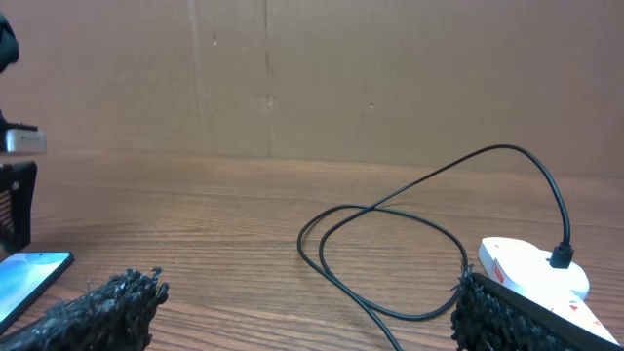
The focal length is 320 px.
> If you scanned the image starting at its right edge, which would you reach last, the phone seen at (31, 269) or the connector seen at (564, 252)?
(A) the phone (B) the connector
A
> From the camera's angle, does the connector seen at (564, 252) head right if it's pushed away from the phone seen at (31, 269)?
(A) no (B) yes
B
